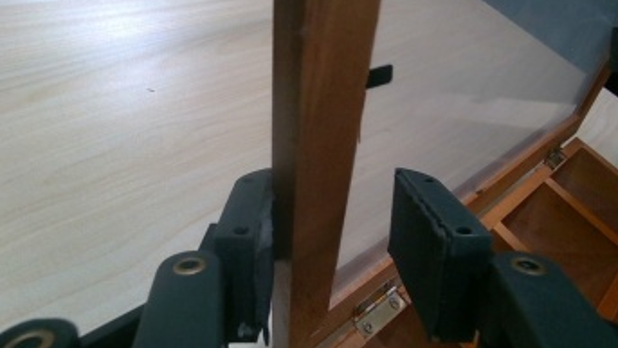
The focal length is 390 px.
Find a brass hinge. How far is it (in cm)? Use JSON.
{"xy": [381, 307], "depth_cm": 15.3}
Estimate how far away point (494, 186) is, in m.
0.21
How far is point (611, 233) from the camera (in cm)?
22.3
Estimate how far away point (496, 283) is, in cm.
6.5
